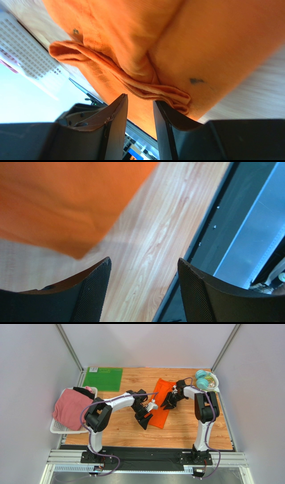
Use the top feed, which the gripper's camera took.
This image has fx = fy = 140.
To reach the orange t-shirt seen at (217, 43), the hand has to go right.
